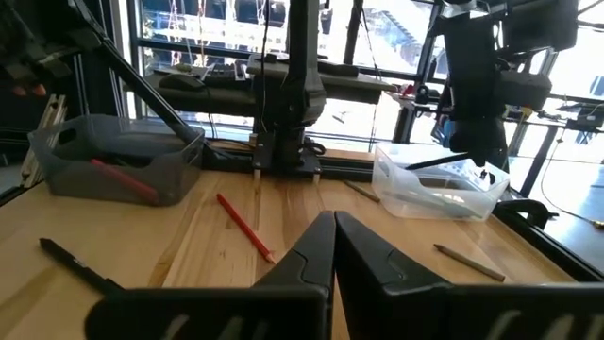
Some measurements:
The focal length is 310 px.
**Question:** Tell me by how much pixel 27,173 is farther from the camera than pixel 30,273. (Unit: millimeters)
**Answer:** 138 mm.

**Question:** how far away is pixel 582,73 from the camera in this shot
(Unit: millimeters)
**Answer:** The camera is 3230 mm from pixel 582,73.

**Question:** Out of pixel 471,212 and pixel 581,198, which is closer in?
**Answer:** Pixel 471,212 is nearer.

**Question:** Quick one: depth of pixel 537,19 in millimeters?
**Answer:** About 356 mm from the camera.

